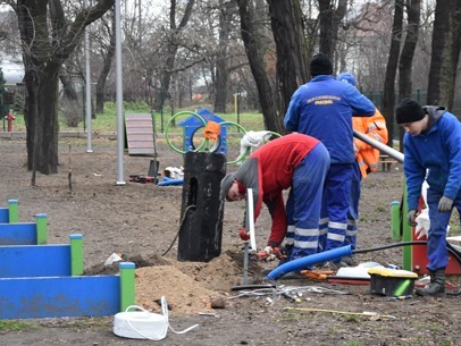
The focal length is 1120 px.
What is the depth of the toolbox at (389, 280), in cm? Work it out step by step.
Edge pixels: (367, 272), (417, 278)
Actual size ≈ 39.4 cm
Size in the image = sqrt((417 - 367)^2 + (278 - 272)^2) = 50 px
Depth = focal length * actual size / size in the image = 1120 * 39.4 / 50 = 882.6 cm
